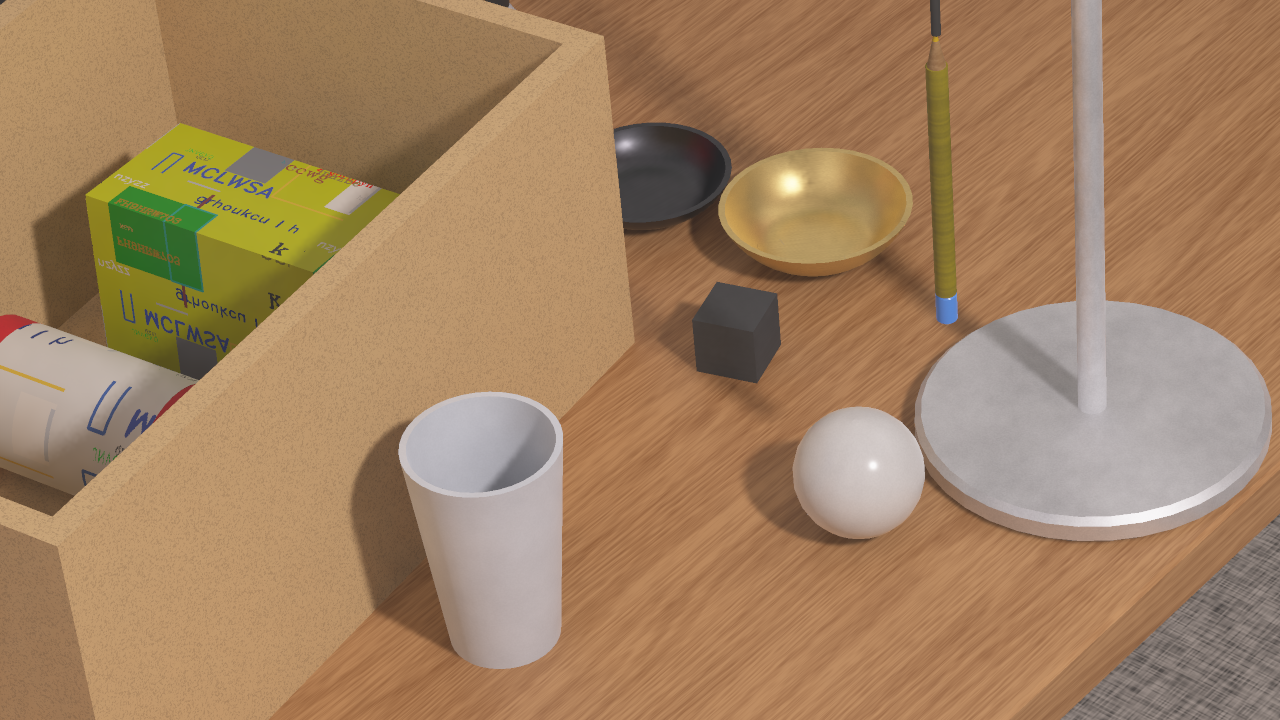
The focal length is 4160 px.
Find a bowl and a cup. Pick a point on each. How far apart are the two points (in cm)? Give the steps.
Bowl: at (815, 210), depth ≈ 197.6 cm
Cup: at (491, 521), depth ≈ 168.5 cm
Gap across the image ≈ 19.8 cm
Depth gap = 197.6 − 168.5 = 29.1 cm
Total distance = √(gap across the image² + depth gap²) = √(19.8² + 29.1²) = 35.2 cm
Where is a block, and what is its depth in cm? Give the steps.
Location: (736, 332)
Edge pixels: (727, 377), (745, 287)
Size in the image = √((745 − 727)² + (377 − 287)²) = 92 px
Real size ≈ 4.2 cm
Depth = focal length × real size ÷ size in the image = 4160 × 4.2 ÷ 92 = 189.9 cm
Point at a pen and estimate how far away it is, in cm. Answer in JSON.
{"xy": [941, 184], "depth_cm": 165.4}
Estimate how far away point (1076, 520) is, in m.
1.773
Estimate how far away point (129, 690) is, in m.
1.638
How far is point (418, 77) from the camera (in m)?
1.872
